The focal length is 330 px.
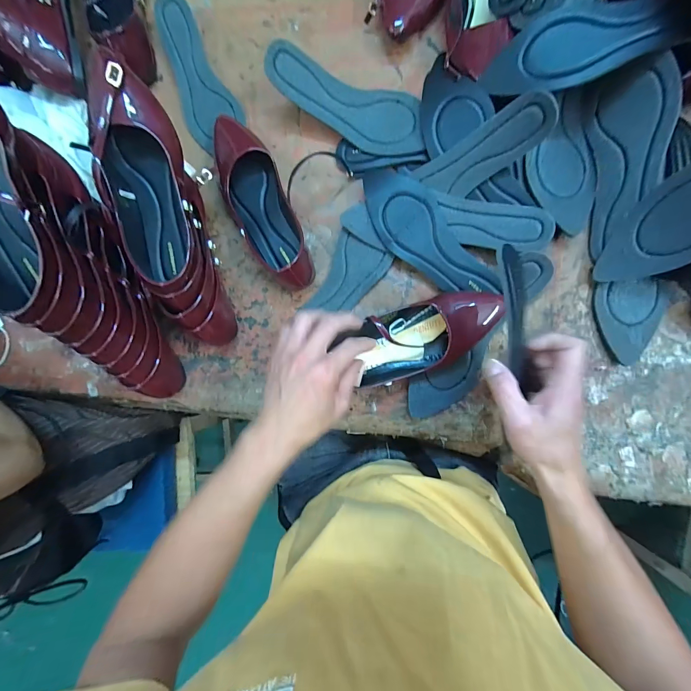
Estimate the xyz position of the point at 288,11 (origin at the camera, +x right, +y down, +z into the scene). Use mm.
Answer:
(-87, -507, 503)

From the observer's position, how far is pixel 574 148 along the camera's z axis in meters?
0.411

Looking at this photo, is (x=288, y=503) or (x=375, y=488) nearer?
(x=375, y=488)

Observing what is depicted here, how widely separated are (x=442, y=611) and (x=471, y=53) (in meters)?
0.605

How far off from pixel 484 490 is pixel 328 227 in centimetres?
43.5

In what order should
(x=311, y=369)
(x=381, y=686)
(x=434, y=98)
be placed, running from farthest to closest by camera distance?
1. (x=434, y=98)
2. (x=311, y=369)
3. (x=381, y=686)

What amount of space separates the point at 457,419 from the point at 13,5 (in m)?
0.844

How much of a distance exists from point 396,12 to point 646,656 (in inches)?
29.71

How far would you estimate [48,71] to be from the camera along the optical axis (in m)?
0.474

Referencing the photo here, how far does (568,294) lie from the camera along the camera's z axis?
0.420 m

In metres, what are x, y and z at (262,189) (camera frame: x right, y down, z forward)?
(-0.119, -0.223, 0.475)

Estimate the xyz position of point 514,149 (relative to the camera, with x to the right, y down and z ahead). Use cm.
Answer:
(19.7, -22.8, 38.6)

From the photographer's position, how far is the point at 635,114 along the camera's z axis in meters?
0.373

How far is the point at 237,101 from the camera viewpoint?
0.493m

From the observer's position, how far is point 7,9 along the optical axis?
0.462 meters

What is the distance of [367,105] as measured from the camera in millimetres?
451

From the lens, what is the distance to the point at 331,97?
17.65 inches

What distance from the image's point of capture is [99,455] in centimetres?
53.2

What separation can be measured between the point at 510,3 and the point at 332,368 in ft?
1.635

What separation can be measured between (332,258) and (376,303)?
0.290ft

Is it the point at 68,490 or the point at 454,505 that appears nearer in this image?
the point at 454,505

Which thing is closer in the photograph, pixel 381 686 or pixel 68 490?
pixel 381 686

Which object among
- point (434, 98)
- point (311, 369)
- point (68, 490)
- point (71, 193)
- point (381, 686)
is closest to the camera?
point (381, 686)
